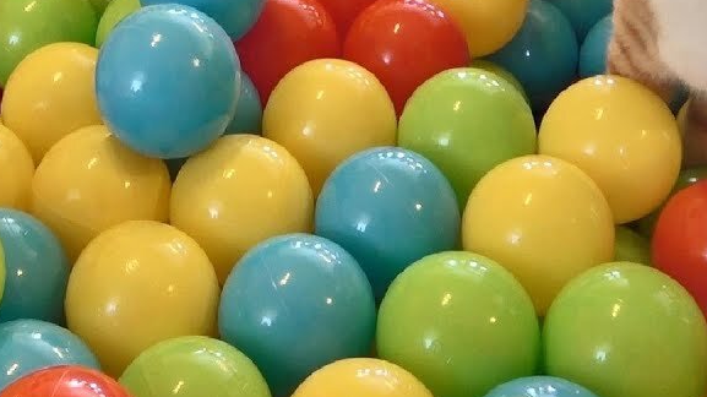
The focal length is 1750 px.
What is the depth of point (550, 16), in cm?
100.0
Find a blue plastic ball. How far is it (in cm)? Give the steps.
Pixel: (297, 308)
Endpoints: (221, 331), (371, 286)
Size in the image = sqrt((371 - 221)^2 + (331 - 286)^2) = 157 px
Physical size: about 6.9 cm
Distance = focal length * physical size / size in the image = 1750 * 6.9 / 157 = 76.9 cm
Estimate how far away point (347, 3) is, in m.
0.979
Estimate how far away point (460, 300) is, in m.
0.749
